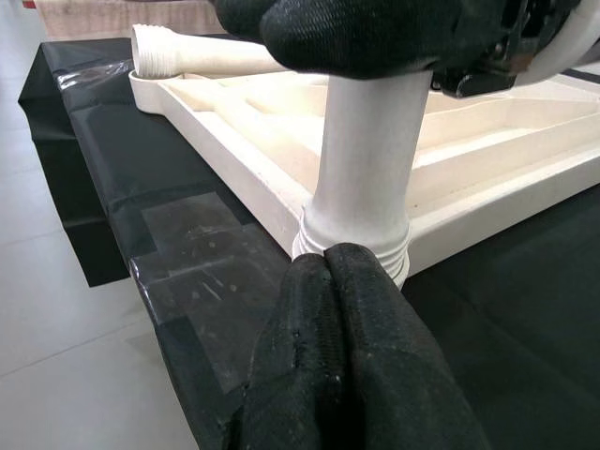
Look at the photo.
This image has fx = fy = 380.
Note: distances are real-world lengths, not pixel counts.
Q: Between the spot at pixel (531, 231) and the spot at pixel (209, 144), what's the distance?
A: 9.8 inches
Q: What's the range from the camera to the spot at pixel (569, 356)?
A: 7.9 inches
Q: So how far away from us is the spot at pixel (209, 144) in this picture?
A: 11.6 inches
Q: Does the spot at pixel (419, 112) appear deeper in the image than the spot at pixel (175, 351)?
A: no
